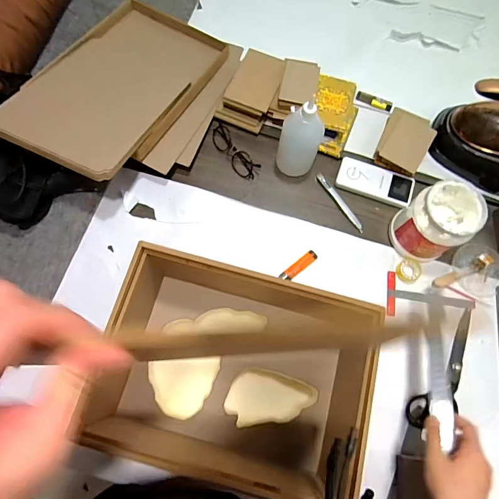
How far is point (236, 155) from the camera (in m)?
0.734
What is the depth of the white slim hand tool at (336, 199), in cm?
74.3
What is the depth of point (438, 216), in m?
0.594
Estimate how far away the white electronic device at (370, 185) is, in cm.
74.3
